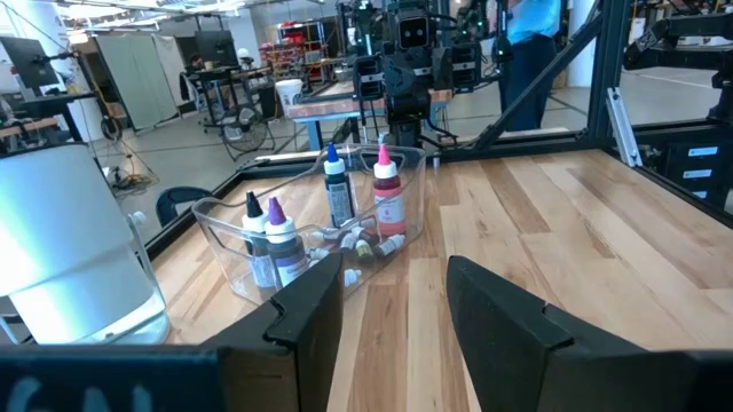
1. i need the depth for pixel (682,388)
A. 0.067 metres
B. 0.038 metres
B
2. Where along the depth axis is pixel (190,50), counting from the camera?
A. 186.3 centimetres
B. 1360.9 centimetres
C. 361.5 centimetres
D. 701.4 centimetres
C
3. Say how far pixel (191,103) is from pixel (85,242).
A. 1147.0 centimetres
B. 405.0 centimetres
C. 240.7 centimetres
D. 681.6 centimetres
B
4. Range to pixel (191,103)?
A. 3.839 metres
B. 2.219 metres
A
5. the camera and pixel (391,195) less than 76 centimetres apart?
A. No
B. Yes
B
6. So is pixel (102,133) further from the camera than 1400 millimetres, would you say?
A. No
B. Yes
B
